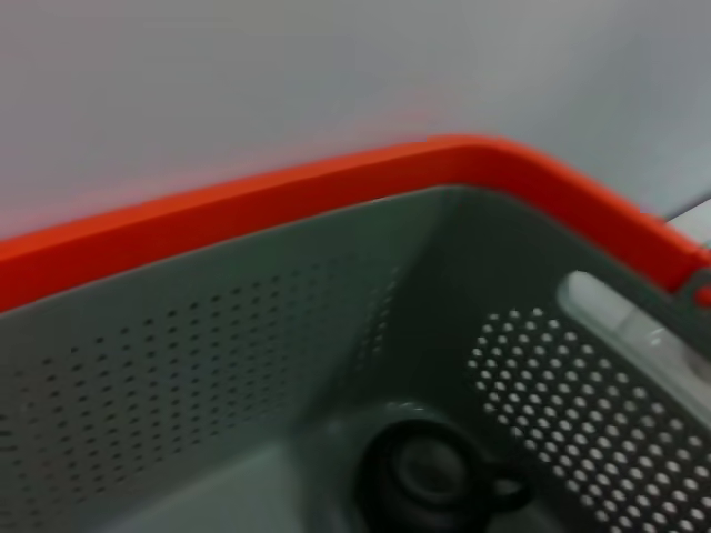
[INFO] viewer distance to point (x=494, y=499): 38.6 centimetres
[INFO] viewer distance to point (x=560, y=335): 34.2 centimetres
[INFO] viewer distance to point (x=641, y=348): 32.6 centimetres
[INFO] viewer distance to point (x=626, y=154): 50.4 centimetres
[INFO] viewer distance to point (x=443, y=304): 37.4 centimetres
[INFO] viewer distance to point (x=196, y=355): 30.9 centimetres
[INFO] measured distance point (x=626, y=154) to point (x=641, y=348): 22.6 centimetres
